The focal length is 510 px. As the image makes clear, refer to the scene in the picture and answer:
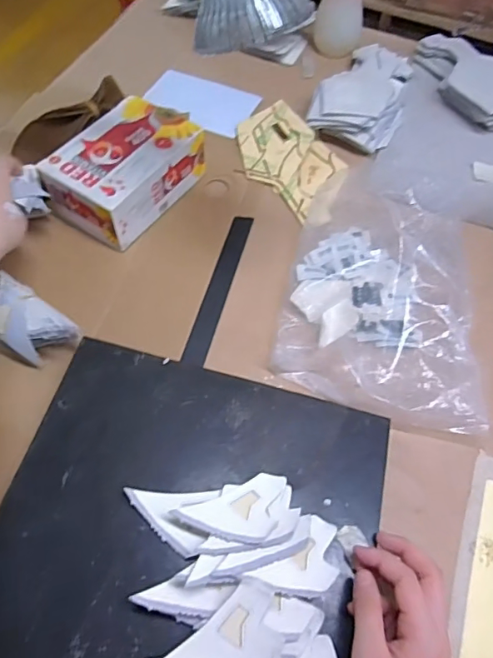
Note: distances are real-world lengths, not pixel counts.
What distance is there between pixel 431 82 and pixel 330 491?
0.62 m

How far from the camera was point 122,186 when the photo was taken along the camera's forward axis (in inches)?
20.75

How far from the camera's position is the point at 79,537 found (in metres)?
0.40

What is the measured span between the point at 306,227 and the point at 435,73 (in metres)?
0.38

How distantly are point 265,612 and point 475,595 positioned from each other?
17.8 cm

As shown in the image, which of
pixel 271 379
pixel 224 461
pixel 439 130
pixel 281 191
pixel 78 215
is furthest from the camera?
pixel 439 130

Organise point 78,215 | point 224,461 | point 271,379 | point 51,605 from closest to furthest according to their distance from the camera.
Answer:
point 51,605 → point 224,461 → point 271,379 → point 78,215

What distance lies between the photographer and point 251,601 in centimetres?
35.4

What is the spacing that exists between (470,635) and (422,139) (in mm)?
569

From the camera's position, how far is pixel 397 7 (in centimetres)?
198.8

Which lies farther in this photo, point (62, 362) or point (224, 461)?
point (62, 362)

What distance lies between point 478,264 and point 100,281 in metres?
0.42

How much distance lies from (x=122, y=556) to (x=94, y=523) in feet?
0.11

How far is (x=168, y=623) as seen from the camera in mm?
367

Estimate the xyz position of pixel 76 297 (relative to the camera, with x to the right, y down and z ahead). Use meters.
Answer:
(-0.186, -0.034, 0.556)

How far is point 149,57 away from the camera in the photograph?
0.73m

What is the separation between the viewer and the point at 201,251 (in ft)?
1.91

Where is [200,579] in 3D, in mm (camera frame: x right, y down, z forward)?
(-33, 176, 359)

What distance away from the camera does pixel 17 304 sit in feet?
1.55

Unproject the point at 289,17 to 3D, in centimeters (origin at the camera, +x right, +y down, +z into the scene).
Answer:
(2.9, -20.9, 34.3)

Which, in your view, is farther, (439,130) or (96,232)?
(439,130)

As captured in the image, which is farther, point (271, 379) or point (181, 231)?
point (181, 231)

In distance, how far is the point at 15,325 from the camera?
0.46 m
